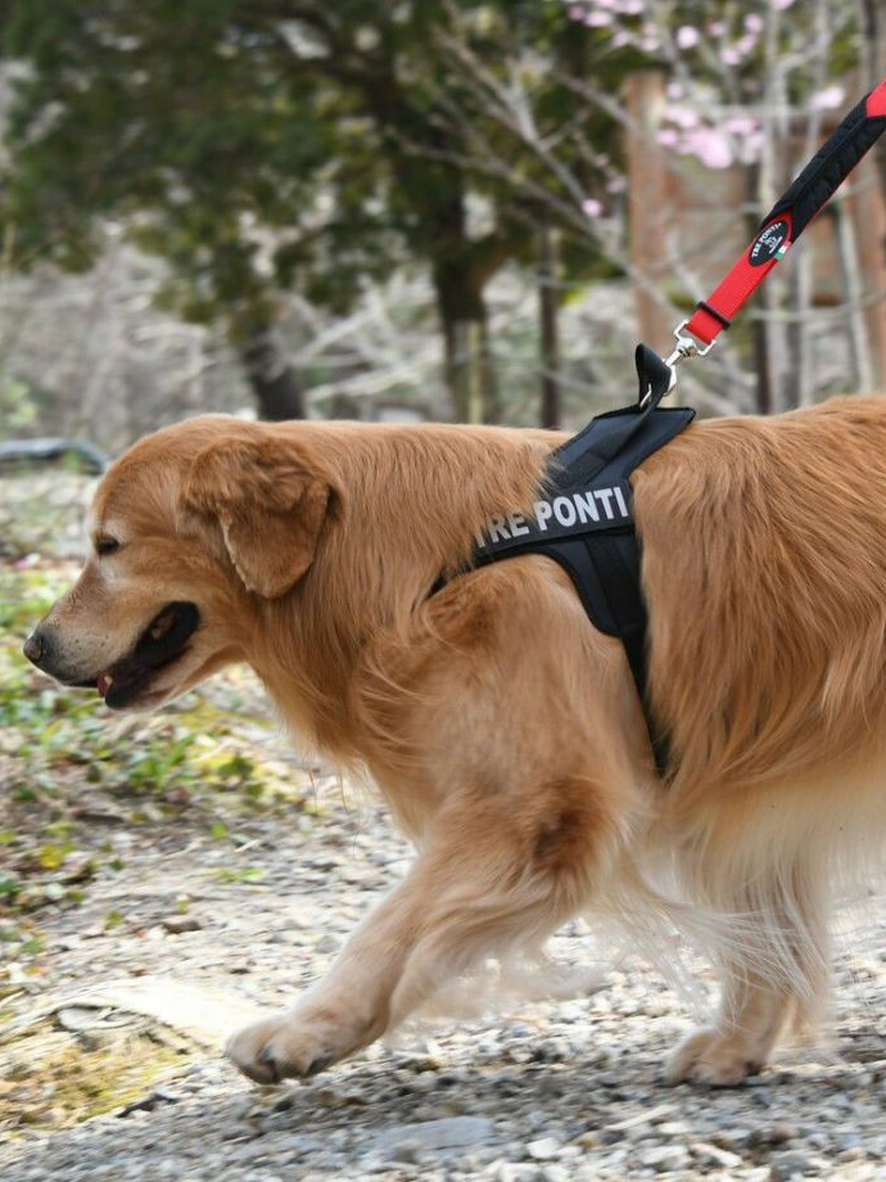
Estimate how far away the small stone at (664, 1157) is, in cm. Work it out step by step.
Edges: (639, 1161), (689, 1156)
Physical size ≈ 8.8 cm
Apparent size = √((689 - 639)² + (1161 - 1156)²) = 50 px
Focal length ≈ 1680 px
Depth = focal length × physical size / apparent size = 1680 × 8.8 / 50 = 295.7 cm
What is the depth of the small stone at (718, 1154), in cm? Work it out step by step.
Edges: (688, 1147), (743, 1164)
Physical size ≈ 10.0 cm
Apparent size = √((743 - 688)² + (1164 - 1147)²) = 58 px
Depth = focal length × physical size / apparent size = 1680 × 10.0 / 58 = 289.7 cm
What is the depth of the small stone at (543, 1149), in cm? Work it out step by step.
Edges: (525, 1148), (560, 1148)
Physical size ≈ 6.3 cm
Apparent size = 560 - 525 = 35 px
Depth = focal length × physical size / apparent size = 1680 × 6.3 / 35 = 302.4 cm
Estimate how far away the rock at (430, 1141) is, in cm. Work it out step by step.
Edges: (366, 1150), (492, 1128)
Physical size ≈ 23.4 cm
Apparent size = √((492 - 366)² + (1150 - 1128)²) = 128 px
Depth = focal length × physical size / apparent size = 1680 × 23.4 / 128 = 307.1 cm
